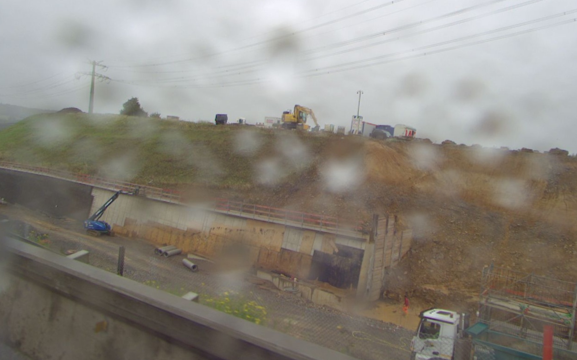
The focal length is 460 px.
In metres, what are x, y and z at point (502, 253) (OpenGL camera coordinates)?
(20.87, -6.95, -44.41)

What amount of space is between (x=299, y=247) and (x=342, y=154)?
16.5 meters

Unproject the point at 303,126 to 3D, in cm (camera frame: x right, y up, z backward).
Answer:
(227, 784, -6873)

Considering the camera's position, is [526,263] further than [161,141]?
No

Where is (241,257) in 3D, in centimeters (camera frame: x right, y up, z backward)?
(-477, -758, -4654)

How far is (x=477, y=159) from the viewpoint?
186 ft

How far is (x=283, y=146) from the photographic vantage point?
2418 inches

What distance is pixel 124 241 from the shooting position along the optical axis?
5452cm

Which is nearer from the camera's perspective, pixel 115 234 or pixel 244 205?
pixel 244 205

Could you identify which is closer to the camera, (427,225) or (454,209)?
(427,225)

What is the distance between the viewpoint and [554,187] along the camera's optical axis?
49684 mm

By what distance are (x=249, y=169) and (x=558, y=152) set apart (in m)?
38.2

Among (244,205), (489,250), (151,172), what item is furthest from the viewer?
(151,172)

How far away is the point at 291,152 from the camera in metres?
59.2

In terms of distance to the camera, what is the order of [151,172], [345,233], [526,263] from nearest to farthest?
1. [345,233]
2. [526,263]
3. [151,172]

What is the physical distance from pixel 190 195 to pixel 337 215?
70.7 feet

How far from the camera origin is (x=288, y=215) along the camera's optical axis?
43.3 metres

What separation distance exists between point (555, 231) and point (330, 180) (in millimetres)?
22957

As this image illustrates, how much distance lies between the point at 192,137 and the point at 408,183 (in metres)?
37.7

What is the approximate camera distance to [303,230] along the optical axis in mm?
42651

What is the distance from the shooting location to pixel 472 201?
5167cm

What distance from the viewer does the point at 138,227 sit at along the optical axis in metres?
58.0

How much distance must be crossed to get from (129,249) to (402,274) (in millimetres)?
28588
